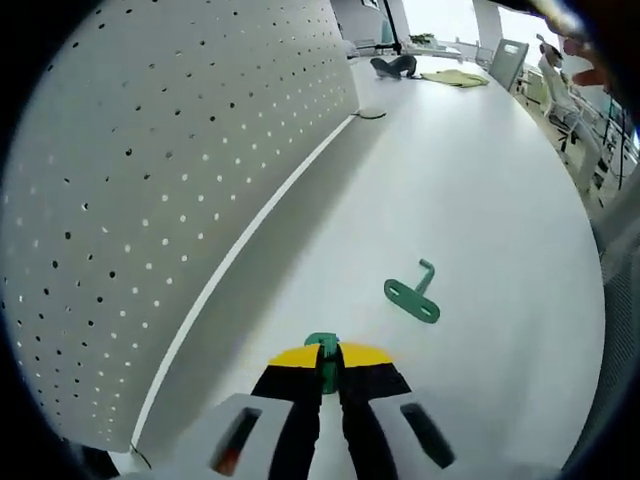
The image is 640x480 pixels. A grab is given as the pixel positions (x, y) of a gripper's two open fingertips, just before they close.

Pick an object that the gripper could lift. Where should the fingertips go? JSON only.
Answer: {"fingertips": [[399, 322], [421, 287]]}

